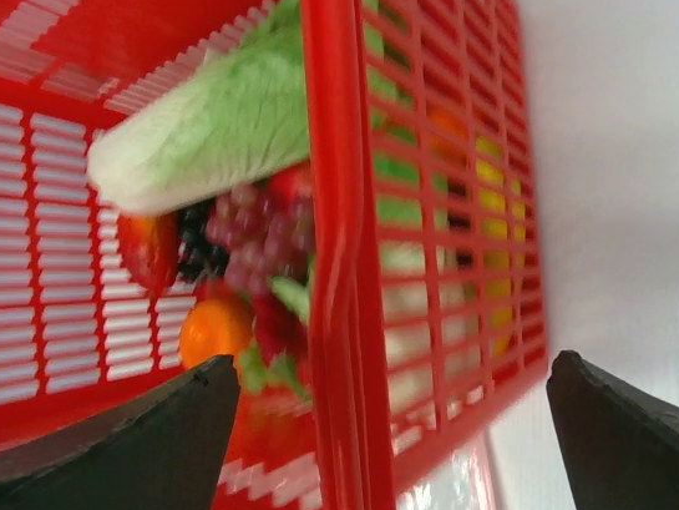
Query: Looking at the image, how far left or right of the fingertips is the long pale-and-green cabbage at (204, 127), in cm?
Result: About 10.8 cm left.
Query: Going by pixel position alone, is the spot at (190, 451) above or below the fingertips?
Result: The spot at (190, 451) appears below the fingertips in the camera image.
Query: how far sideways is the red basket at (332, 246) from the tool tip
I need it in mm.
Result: 15 mm left.
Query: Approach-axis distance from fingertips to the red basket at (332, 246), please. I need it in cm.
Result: 2.9 cm in the pointing direction.
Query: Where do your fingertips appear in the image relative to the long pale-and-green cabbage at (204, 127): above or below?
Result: In the image, the fingertips are below the long pale-and-green cabbage at (204, 127).
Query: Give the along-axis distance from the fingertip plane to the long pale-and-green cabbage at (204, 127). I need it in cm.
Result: 19.7 cm ahead.
